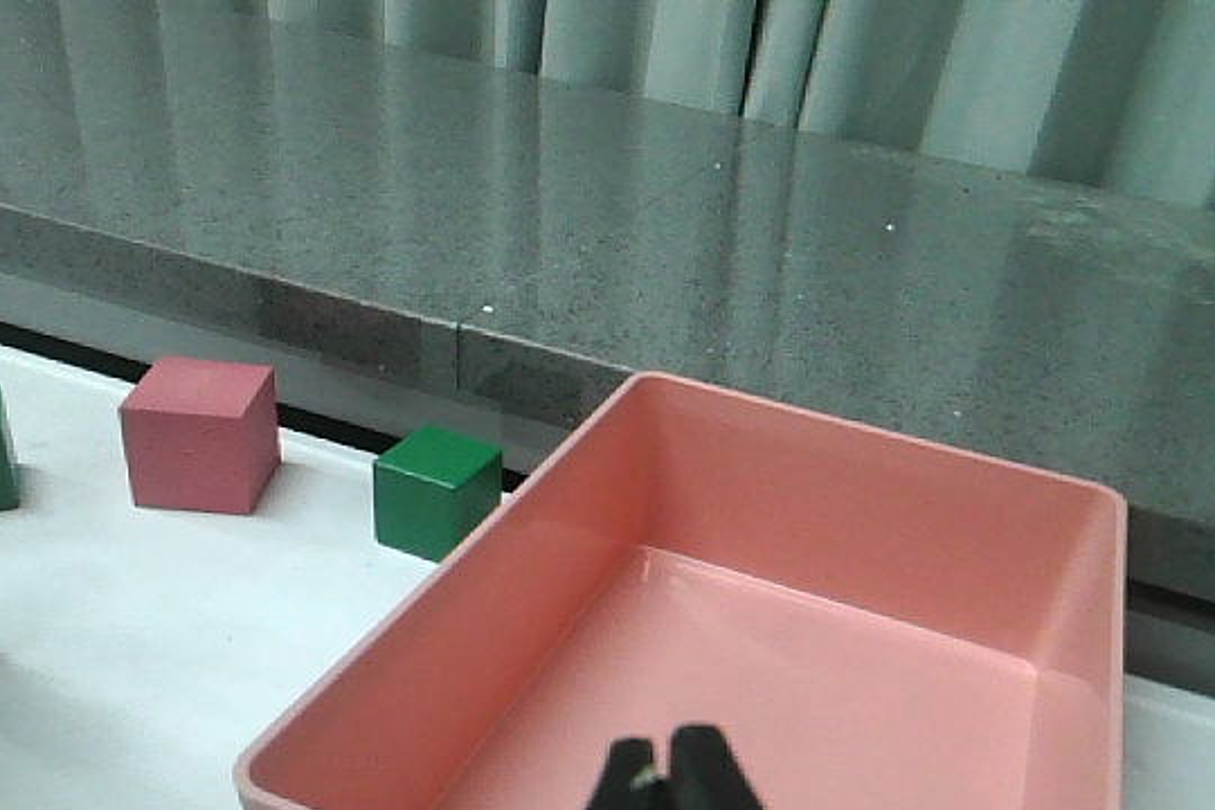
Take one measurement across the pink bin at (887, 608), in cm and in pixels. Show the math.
True size ≈ 25.6 cm
Edge pixels: (314, 690), (1118, 743)
Size in the image = sqrt((1118 - 314)^2 + (743 - 690)^2) = 806 px
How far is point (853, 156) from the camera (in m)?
1.05
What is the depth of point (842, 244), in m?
0.81
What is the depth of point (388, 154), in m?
0.86
